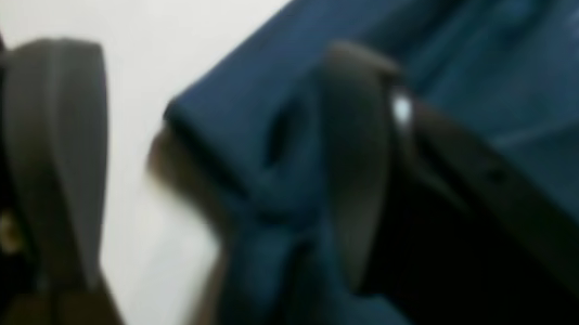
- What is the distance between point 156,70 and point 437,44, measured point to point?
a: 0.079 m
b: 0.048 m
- a
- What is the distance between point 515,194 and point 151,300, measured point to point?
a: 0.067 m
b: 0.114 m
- b
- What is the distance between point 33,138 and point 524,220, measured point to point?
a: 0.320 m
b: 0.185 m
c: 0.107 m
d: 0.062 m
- d
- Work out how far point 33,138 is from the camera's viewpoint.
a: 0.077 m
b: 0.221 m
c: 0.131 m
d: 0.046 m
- a
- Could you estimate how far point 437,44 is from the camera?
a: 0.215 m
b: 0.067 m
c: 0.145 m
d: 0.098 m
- c
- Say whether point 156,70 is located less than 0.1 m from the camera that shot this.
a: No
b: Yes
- a
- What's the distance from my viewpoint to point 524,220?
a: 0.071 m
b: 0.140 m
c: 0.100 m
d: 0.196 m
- a
